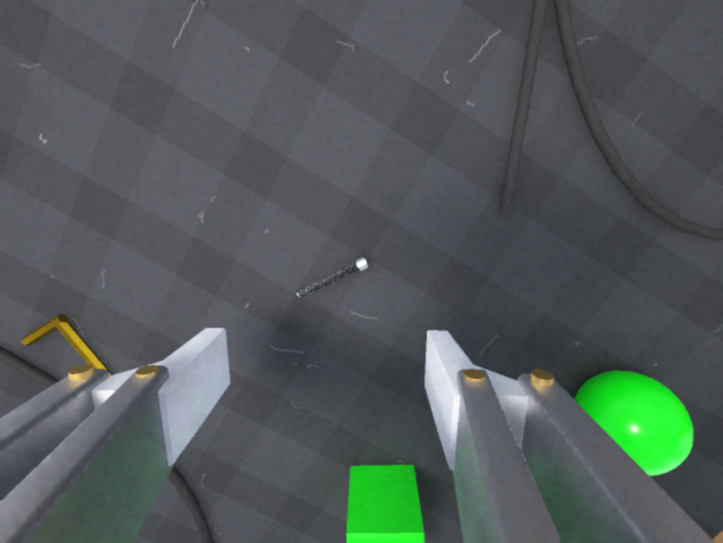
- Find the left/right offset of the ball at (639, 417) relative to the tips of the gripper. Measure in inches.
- 4.5 inches to the right
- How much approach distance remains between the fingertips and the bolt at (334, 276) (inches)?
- about 1.7 inches
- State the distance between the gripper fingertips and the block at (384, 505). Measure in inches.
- about 3.5 inches
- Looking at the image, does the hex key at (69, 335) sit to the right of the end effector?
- no
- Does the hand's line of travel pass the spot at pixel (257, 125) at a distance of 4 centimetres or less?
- no
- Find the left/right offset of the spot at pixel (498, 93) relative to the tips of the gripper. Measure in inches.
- 2.5 inches to the right
